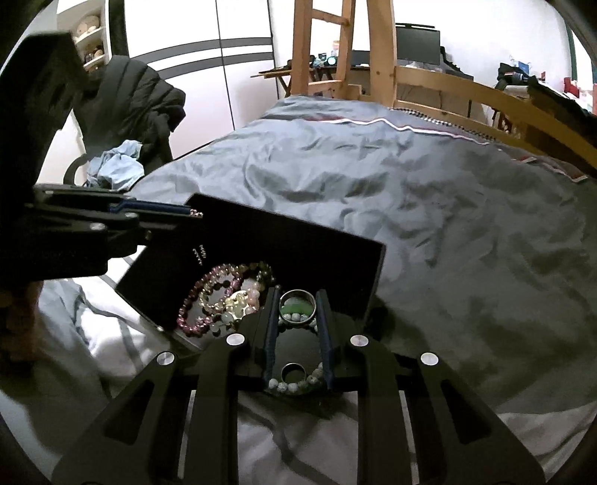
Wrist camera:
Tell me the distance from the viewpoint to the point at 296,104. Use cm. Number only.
58.5
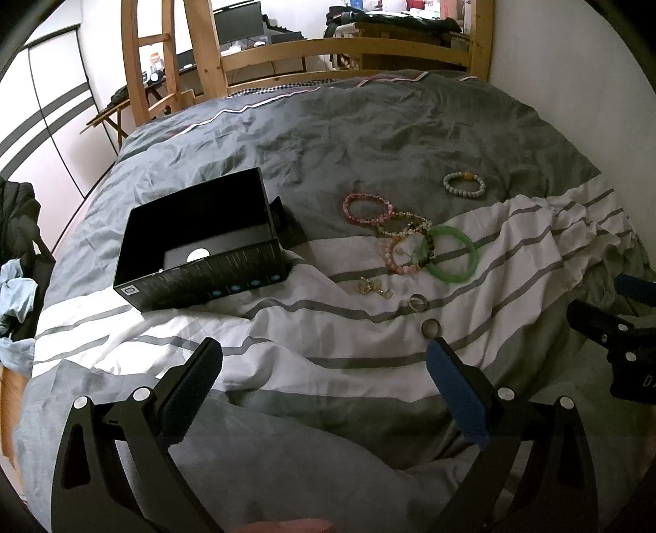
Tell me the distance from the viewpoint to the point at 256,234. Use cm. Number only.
29.7
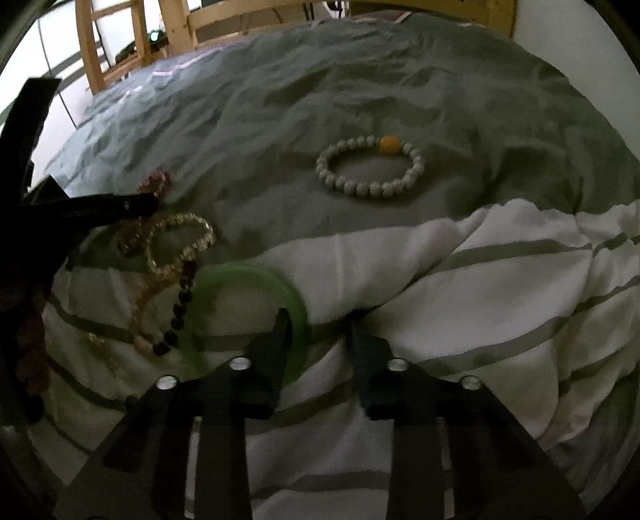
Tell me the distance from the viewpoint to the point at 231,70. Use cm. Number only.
31.2
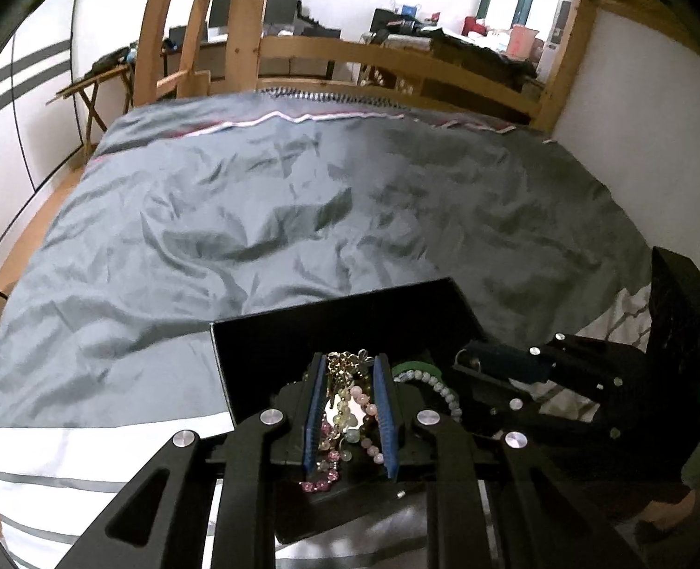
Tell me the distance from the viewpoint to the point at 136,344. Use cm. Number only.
18.6
